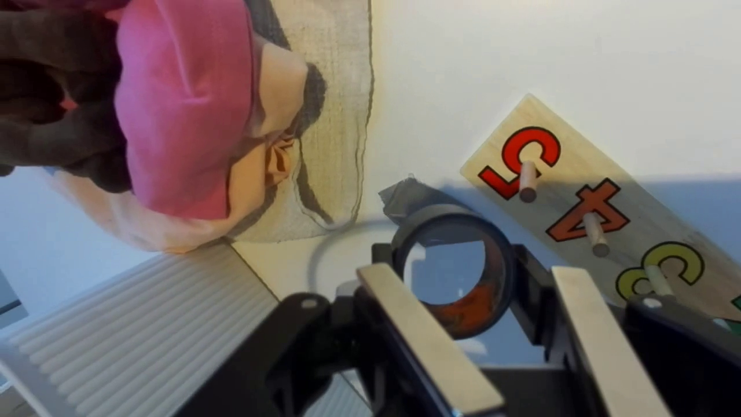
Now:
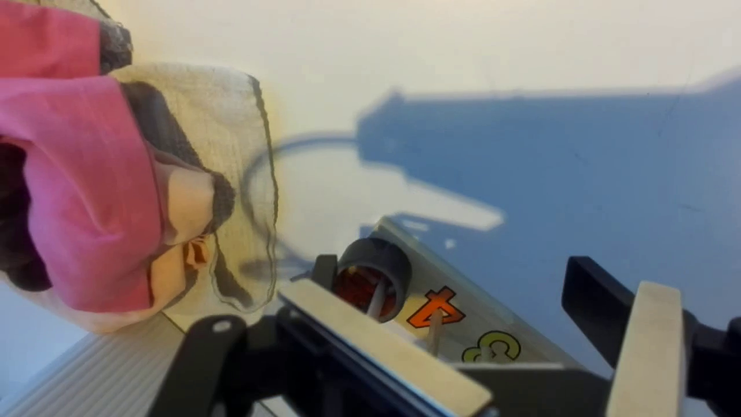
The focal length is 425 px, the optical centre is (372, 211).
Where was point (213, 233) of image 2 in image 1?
[298, 138]
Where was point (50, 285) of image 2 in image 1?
[128, 181]
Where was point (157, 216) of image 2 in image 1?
[248, 83]
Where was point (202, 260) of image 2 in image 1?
[284, 171]
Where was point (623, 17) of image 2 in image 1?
out of view
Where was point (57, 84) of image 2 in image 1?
out of view
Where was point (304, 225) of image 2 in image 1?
[401, 123]
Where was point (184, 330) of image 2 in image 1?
[254, 269]
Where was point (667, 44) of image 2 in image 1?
out of view
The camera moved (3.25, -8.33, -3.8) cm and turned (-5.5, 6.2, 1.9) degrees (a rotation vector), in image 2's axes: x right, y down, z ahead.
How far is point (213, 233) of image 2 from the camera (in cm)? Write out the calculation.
In image 1: (298, 138)
Lens distortion: small
Without the rotation = (298, 138) rotated by (5.5, -6.2, -1.9) degrees = (244, 96)
Disparity in y = 96 - 233 = -137 px
Pixels from centre = 96 - 211 = -115 px
Depth = (focal length × move down - pixels from centre × move ahead) / disparity = (425 × (-8.33) - (-115) × (-3.8)) / (-137) = (-3540.25 - 437) / (-137) = -3977.25 / (-137) = 29.0 cm
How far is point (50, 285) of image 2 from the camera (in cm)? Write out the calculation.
In image 1: (128, 181)
Lens distortion: small
Without the rotation = (128, 181) rotated by (5.5, -6.2, -1.9) degrees = (58, 145)
Disparity in y = 145 - 285 = -140 px
Pixels from centre = 145 - 211 = -66 px
Depth = (focal length × move down - pixels from centre × move ahead) / disparity = (425 × (-8.33) - (-66) × (-3.8)) / (-140) = (-3540.25 - 250.8) / (-140) = -3791.05 / (-140) = 27.1 cm
